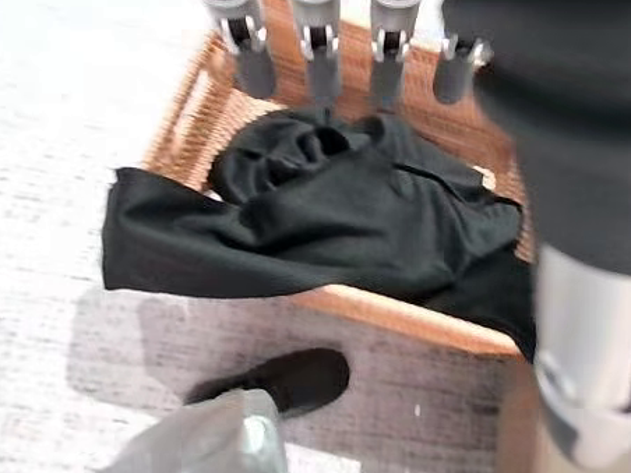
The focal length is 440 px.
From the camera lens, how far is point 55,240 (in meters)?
0.65

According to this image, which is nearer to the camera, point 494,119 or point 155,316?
point 494,119

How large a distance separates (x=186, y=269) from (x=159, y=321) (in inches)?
11.26

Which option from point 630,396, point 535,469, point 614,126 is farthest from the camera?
point 535,469

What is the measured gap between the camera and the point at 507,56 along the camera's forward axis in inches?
2.50

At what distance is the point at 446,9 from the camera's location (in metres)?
0.07

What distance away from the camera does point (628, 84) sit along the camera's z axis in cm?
5.4

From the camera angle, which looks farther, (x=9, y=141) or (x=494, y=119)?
(x=9, y=141)

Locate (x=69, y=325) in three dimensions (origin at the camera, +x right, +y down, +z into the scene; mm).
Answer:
(-320, 118, 621)

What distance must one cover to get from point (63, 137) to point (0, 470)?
0.45 metres

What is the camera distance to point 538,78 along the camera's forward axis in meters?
0.06

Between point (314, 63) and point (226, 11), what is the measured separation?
0.164 feet

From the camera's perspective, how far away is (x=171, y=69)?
2.469ft

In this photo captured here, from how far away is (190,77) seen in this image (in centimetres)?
44.9

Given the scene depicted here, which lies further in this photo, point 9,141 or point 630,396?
point 9,141

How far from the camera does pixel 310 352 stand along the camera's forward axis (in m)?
0.61

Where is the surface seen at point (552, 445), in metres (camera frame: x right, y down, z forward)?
(0.225, 0.200, 0.392)

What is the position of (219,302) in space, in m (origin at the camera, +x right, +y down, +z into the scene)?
(-0.132, 0.093, 0.638)

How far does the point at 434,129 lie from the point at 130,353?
495 millimetres

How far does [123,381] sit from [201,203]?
33.8 cm

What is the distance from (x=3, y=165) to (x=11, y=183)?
3.2 centimetres

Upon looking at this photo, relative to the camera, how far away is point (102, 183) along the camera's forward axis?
67.9 cm

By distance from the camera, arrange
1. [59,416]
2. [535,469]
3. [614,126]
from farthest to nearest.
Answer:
[59,416] → [535,469] → [614,126]
